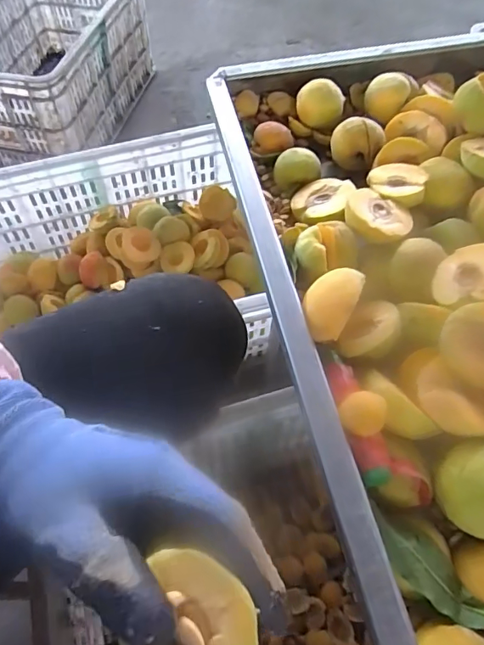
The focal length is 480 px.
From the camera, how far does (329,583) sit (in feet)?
2.313

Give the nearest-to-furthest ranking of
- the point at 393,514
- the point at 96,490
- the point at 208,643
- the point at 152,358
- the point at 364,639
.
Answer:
the point at 208,643
the point at 96,490
the point at 393,514
the point at 152,358
the point at 364,639

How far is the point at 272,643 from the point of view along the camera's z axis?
657 mm

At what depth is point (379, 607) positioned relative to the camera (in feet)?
0.958

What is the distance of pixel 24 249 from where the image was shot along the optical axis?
880 mm

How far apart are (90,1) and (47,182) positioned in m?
0.794

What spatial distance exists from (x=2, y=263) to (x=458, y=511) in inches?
33.02

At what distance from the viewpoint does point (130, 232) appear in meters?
0.785

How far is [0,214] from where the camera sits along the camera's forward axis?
31.42 inches

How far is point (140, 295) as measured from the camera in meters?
0.431

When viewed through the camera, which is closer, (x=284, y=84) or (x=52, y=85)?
(x=284, y=84)

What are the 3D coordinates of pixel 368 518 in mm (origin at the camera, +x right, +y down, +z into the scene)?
(76, 117, 310)

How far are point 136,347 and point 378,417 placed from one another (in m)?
0.218

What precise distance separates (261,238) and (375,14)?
5.472 ft

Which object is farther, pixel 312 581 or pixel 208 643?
pixel 312 581

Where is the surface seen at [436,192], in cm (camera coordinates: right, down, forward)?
(19.0, -12.9, 48.4)

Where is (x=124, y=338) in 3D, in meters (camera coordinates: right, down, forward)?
(-0.108, 0.014, 0.436)

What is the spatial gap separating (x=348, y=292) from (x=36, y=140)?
0.905 meters

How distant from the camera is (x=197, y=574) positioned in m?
0.202

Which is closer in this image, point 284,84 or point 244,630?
point 244,630

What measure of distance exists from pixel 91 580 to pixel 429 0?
6.848ft

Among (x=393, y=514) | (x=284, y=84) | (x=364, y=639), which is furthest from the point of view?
(x=364, y=639)

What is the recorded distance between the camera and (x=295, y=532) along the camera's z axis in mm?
738
